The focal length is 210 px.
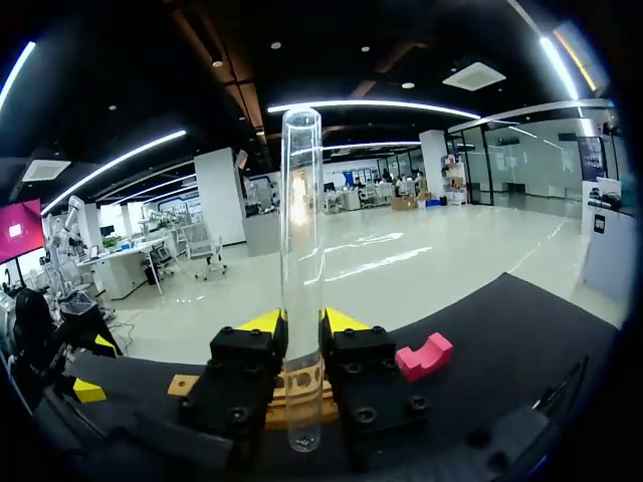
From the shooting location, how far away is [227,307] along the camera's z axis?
2.127 m

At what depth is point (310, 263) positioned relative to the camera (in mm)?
96

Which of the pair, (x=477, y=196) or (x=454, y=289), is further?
(x=477, y=196)

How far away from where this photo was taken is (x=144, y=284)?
9.774 ft

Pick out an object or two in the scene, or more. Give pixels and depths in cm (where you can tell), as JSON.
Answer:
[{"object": "pink block", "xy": [423, 356], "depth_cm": 23.4}, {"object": "clear test tube", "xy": [301, 251]}, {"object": "wooden rack", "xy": [182, 385], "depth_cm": 16.8}]

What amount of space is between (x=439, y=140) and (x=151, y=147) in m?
7.492

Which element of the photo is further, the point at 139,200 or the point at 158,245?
the point at 139,200

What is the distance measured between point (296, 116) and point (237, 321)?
2085 millimetres

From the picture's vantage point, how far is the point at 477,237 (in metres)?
2.740

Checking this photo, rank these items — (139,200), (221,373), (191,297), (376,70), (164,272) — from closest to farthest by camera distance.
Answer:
(221,373)
(191,297)
(376,70)
(164,272)
(139,200)

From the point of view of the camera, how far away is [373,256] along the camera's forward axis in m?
2.995

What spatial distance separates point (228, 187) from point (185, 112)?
7.266ft

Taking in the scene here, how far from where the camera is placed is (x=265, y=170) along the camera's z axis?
5837mm

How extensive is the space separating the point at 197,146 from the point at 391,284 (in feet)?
16.101

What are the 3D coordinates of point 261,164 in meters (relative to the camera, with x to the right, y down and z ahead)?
(-1.334, -1.962, 5.713)

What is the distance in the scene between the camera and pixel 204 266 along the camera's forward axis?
142.78 inches

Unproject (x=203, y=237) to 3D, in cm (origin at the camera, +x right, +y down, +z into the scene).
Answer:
(-163.9, 6.7, 302.7)

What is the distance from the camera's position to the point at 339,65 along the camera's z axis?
8.104ft
